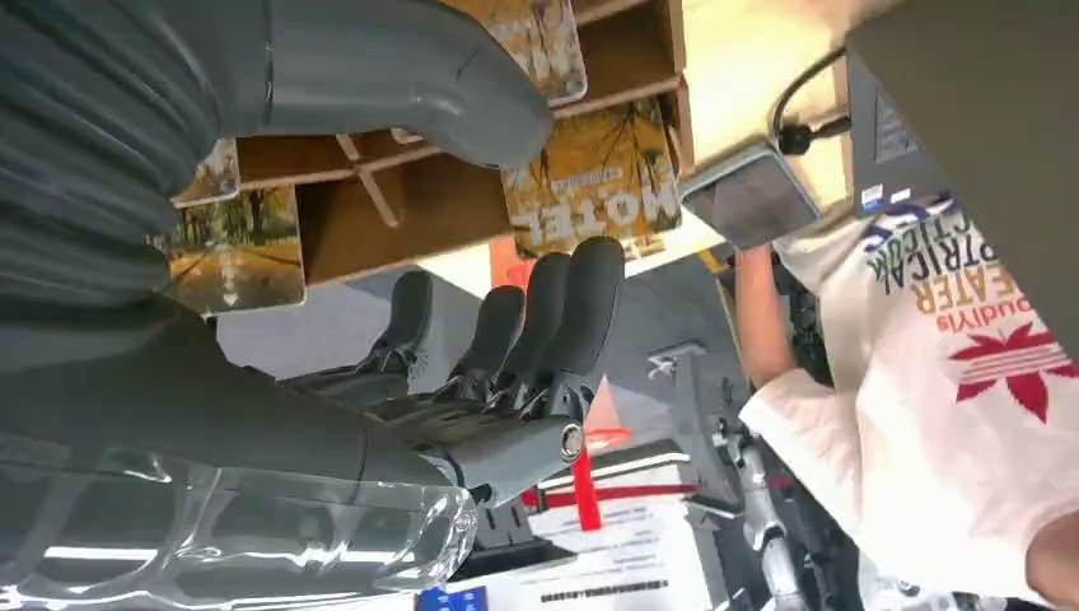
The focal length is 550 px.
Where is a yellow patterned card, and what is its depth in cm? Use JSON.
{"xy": [593, 190], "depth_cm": 18.3}
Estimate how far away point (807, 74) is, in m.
0.344
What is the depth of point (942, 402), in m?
0.705
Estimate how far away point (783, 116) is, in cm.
37.9
